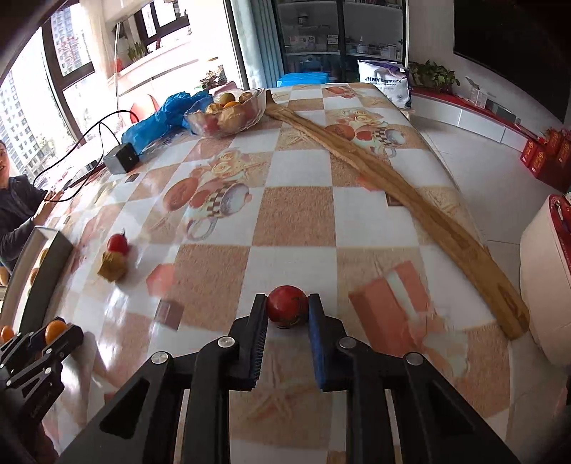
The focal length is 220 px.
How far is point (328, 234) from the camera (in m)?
0.156
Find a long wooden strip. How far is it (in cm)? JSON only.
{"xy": [470, 256], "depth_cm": 11.4}
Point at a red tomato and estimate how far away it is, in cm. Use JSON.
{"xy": [288, 305], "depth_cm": 10.6}
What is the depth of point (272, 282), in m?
0.140
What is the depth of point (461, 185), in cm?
90.2
